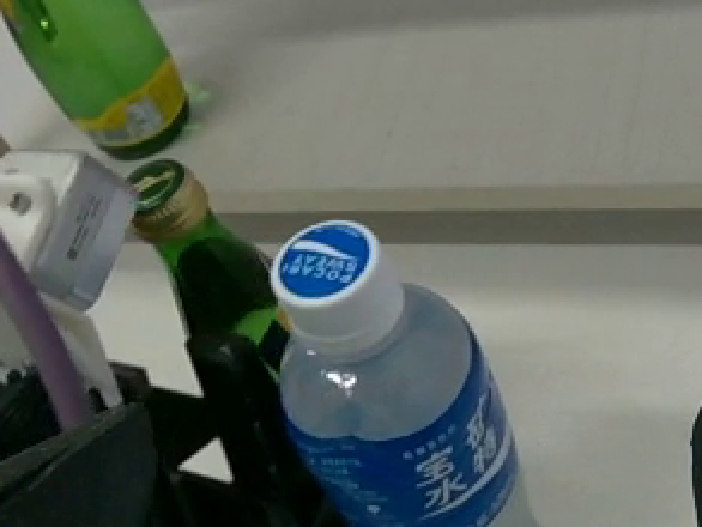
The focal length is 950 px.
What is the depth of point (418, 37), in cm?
53.7
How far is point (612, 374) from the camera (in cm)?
44.5
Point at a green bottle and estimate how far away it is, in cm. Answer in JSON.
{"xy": [221, 274], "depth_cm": 34.0}
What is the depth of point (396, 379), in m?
0.26
